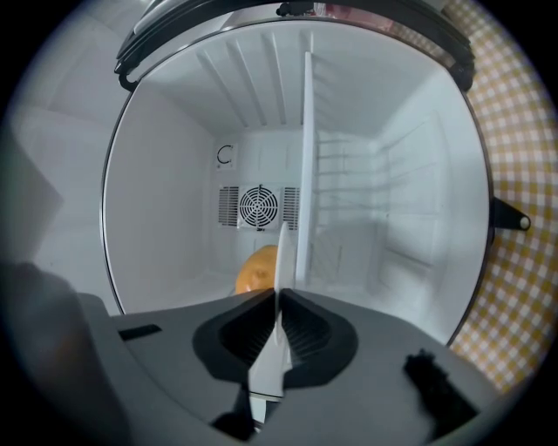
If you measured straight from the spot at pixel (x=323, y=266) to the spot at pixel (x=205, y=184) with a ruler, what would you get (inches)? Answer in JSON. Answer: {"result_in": 12.6}
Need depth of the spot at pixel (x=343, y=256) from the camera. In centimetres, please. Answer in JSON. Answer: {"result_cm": 25.9}
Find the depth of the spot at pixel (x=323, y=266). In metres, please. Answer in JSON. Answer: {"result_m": 0.265}
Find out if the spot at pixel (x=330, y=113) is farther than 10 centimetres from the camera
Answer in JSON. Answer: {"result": true}
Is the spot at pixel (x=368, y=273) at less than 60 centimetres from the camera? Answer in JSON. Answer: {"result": true}
